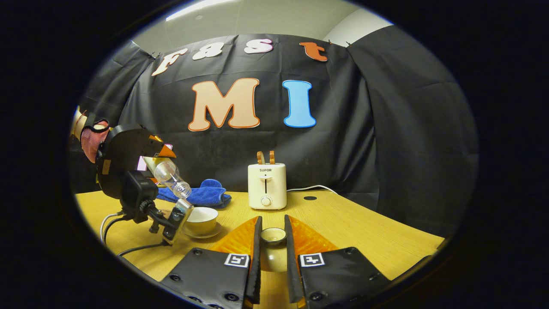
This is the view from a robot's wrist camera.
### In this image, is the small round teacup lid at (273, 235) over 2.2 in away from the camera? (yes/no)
Yes

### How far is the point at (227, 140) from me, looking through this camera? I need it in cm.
~66.5 cm

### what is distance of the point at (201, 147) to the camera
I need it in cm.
~65.5 cm

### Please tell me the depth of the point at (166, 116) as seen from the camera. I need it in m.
~0.615 m

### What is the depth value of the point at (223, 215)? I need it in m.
~0.371 m

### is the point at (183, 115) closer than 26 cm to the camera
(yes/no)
No

